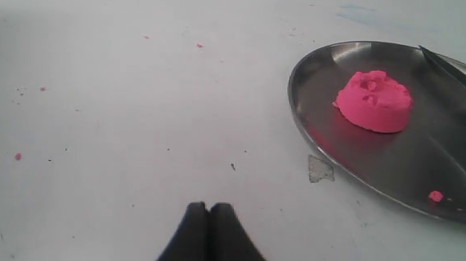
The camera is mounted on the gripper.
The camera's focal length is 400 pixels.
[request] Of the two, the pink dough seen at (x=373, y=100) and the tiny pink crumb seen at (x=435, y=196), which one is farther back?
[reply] pink dough
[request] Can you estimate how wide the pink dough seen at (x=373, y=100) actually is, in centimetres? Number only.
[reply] 6.4
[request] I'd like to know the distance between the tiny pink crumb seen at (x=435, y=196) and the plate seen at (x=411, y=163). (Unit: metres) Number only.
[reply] 0.034
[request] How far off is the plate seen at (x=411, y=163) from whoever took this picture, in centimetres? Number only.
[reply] 34.1
